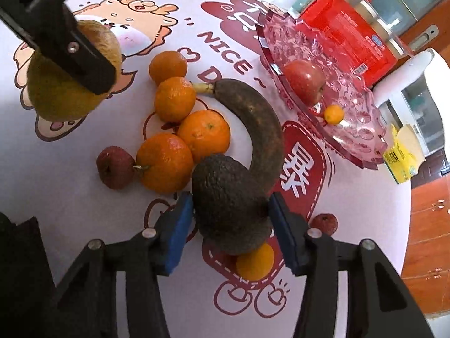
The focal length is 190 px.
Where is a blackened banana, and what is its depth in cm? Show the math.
Location: (256, 124)
Edges: (221, 79), (281, 171)
Apparent size = √((281 − 221)² + (171 − 79)²) = 110 px
Actual size ≈ 11.4 cm
Depth = focal length × actual size ÷ apparent size = 190 × 11.4 ÷ 110 = 19.7 cm
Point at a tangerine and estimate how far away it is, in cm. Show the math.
Location: (166, 162)
Edges: (156, 135), (173, 192)
Apparent size = √((173 − 156)² + (192 − 135)²) = 59 px
Actual size ≈ 4.2 cm
Depth = focal length × actual size ÷ apparent size = 190 × 4.2 ÷ 59 = 13.5 cm
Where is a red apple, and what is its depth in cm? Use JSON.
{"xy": [304, 80], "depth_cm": 21.7}
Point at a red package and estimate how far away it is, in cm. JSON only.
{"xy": [344, 33], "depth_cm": 35.9}
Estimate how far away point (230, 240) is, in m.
0.112
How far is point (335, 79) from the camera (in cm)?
31.9
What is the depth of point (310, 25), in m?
0.388
